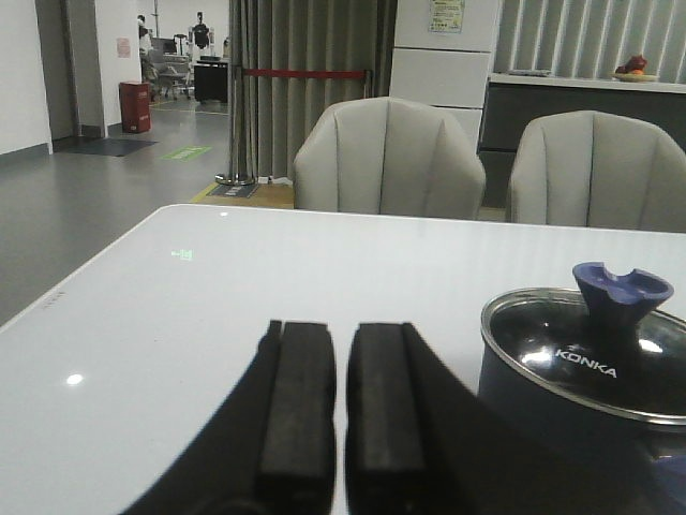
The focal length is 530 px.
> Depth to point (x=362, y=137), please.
1.300 metres
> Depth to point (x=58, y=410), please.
0.406 metres
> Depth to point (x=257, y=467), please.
0.075 metres
